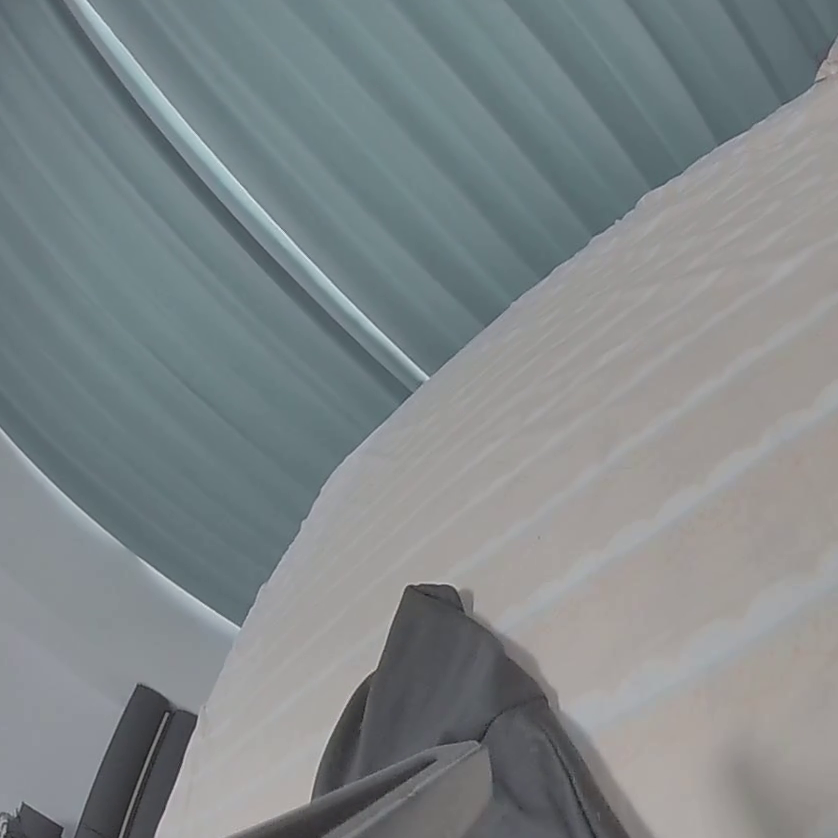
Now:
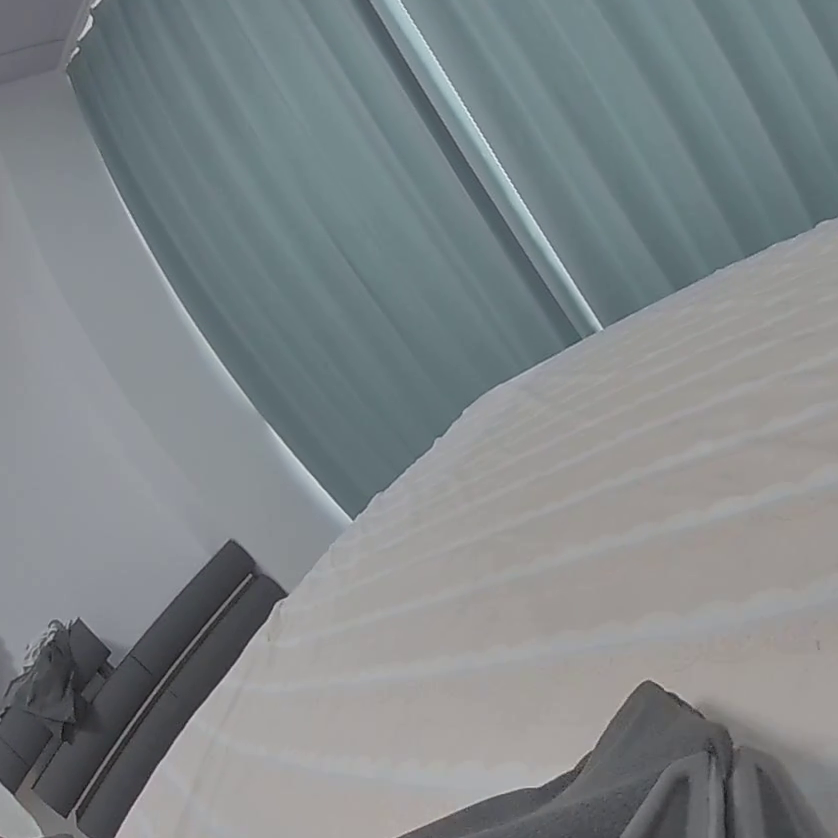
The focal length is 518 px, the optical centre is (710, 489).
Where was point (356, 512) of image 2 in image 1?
[245, 615]
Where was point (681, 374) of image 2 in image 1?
[480, 401]
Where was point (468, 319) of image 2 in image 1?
[305, 403]
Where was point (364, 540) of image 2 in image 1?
[260, 625]
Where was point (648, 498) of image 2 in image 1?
[455, 496]
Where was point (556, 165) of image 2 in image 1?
[352, 239]
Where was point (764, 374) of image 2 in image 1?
[530, 383]
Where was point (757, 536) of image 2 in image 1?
[513, 492]
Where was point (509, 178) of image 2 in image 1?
[312, 261]
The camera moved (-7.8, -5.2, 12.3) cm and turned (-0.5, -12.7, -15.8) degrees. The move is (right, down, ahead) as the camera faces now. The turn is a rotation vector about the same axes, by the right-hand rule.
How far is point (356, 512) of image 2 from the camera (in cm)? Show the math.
In image 1: (245, 615)
Lens distortion: too large to triangulate
Depth by eye ≈ 201.1 cm
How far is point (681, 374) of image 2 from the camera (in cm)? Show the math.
In image 1: (480, 401)
Lens distortion: too large to triangulate
Depth by eye ≈ 53.4 cm
